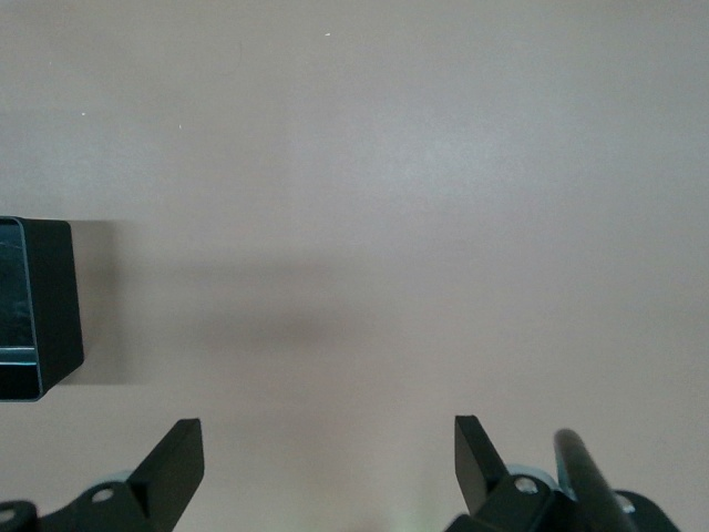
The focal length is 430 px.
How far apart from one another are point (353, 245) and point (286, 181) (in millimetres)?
132

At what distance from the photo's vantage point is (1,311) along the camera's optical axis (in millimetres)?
605

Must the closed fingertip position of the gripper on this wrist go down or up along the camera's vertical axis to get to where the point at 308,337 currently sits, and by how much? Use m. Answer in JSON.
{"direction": "down", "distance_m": 0.044}

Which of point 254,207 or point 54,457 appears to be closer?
point 254,207

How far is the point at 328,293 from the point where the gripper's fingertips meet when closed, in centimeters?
46.8

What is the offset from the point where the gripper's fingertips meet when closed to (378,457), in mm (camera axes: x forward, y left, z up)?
(505, -44, -237)

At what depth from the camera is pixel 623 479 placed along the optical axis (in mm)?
667

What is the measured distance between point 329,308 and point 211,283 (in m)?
0.179

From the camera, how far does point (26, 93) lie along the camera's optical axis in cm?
59.4

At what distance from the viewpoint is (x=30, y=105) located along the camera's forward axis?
0.596 metres

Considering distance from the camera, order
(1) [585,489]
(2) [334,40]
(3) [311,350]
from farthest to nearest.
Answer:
1. (3) [311,350]
2. (2) [334,40]
3. (1) [585,489]

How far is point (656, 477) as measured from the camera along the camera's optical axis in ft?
2.182

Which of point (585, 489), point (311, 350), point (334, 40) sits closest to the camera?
point (585, 489)

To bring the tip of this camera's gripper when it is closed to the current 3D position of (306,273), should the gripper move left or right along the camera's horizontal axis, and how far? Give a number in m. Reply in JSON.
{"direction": "left", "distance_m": 0.063}

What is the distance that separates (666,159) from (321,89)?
1.603 ft

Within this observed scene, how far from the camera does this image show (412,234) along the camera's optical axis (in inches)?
24.20

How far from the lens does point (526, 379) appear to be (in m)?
0.645

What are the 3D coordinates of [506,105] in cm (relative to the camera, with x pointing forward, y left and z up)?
(58.5, -20.5, 22.2)

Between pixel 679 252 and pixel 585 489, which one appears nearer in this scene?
pixel 585 489

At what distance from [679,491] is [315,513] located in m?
0.576

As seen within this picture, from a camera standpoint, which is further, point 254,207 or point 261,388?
point 261,388

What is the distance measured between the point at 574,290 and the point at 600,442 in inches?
9.74

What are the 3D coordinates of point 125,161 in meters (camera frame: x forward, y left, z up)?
(0.606, 0.330, 0.152)

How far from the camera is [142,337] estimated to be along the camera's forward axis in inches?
25.43

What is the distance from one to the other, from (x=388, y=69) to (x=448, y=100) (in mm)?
92

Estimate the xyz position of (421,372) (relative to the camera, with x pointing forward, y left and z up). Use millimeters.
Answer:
(646, -97, -159)

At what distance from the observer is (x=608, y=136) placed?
0.589 metres
